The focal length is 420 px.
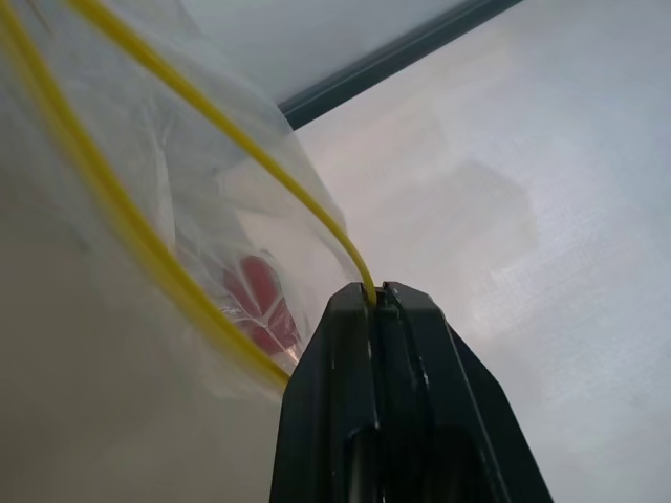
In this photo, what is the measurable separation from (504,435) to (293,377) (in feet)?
0.118

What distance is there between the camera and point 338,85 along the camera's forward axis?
2.514 feet

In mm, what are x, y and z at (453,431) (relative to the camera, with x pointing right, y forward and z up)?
(18, 59, -25)

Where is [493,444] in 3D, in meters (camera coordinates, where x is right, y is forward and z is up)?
(0.023, 0.058, -0.027)

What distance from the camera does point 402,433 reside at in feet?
0.206

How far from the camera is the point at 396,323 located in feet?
0.235

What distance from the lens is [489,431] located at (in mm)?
60

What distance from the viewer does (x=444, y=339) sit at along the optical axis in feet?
0.231

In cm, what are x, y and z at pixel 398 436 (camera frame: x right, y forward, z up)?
(1.1, 6.3, -2.8)

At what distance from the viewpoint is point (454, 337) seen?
0.083 m

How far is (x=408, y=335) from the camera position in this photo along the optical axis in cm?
6.9

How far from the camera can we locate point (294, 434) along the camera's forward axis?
0.213 ft

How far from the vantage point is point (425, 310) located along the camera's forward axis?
0.232ft
